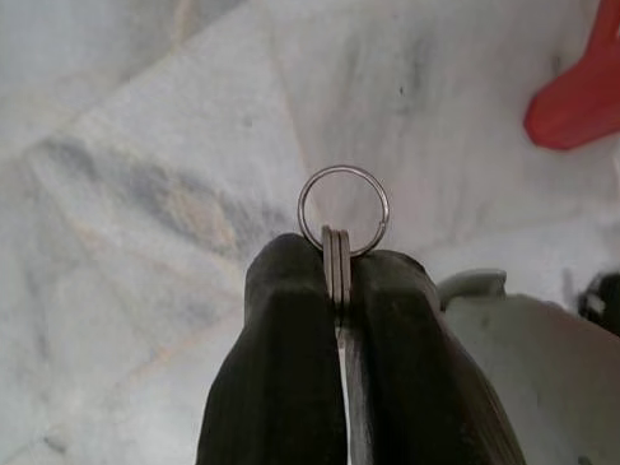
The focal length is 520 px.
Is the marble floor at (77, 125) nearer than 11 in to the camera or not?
No.
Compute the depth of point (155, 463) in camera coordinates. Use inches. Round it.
26 in.
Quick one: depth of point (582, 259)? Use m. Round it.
0.64 m.
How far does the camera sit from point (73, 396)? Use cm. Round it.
68 cm.
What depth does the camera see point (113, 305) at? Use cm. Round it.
67 cm.
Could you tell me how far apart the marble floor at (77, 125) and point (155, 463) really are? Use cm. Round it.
46 cm.
